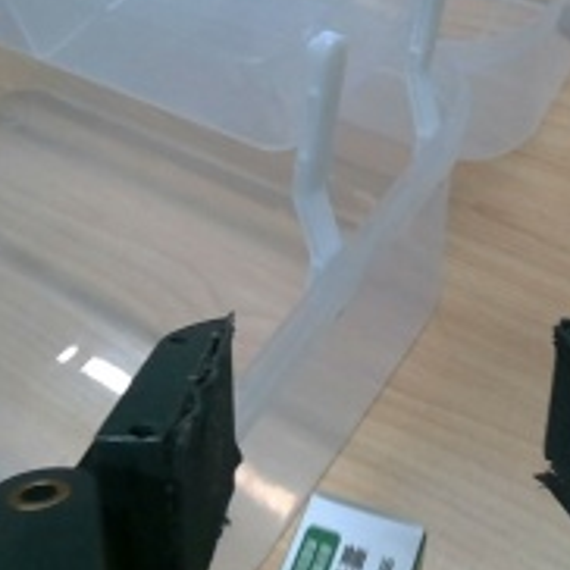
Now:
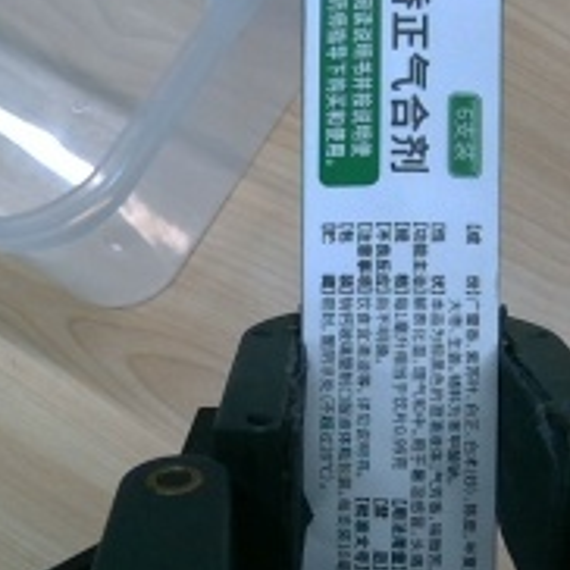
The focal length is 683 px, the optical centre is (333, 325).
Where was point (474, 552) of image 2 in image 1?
moved
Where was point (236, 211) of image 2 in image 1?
[331, 490]
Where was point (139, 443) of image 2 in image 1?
out of view
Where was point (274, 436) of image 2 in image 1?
on the gripper
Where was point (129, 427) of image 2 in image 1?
out of view
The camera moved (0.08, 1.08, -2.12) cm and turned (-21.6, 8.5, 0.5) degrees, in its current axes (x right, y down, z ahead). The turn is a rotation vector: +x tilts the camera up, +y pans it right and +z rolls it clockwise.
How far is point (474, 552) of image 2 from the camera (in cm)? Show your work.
Same point in image 1: it moved, so can't triangulate
Depth: about 9.4 cm
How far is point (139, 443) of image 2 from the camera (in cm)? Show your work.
Same point in image 1: out of view, so can't triangulate
Depth: about 25.6 cm
